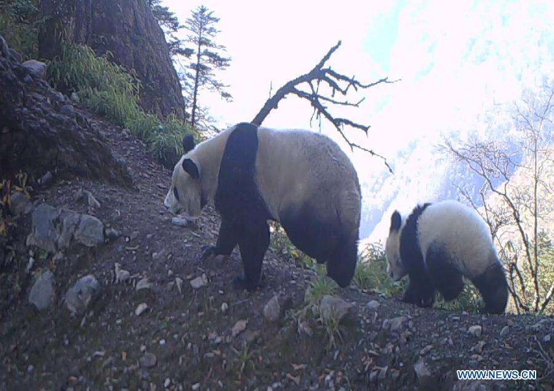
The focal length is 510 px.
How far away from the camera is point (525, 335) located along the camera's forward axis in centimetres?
337

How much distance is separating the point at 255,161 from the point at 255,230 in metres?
0.61

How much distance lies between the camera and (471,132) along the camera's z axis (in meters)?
18.3

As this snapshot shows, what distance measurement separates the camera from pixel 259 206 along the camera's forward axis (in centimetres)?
445

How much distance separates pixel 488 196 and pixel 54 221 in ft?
35.6

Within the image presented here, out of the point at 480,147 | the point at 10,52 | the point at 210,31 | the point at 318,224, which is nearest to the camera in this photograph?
the point at 318,224

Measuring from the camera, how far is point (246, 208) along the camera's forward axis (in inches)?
175

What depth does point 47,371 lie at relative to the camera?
3.99 meters

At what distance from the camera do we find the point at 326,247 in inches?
172

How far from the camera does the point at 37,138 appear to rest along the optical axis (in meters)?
5.80

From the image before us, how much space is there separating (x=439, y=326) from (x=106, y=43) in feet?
29.3

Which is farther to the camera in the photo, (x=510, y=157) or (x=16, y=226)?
(x=510, y=157)

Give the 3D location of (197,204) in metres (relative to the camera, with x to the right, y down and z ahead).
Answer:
(-0.78, 0.08, 5.01)

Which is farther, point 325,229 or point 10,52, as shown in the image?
point 10,52

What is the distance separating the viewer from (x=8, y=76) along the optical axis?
5941mm

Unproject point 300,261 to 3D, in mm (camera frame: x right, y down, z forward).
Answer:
(282, 783, 6098)

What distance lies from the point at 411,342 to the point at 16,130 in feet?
15.7

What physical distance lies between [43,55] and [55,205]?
3979 millimetres

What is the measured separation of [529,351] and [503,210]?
7975 mm

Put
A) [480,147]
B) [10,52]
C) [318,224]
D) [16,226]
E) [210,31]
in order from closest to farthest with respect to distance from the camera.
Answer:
[318,224]
[16,226]
[10,52]
[480,147]
[210,31]

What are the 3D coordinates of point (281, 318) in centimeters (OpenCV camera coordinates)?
(3, 95, 398)

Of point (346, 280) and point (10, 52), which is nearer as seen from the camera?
point (346, 280)

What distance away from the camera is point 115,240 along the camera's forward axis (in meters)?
5.09
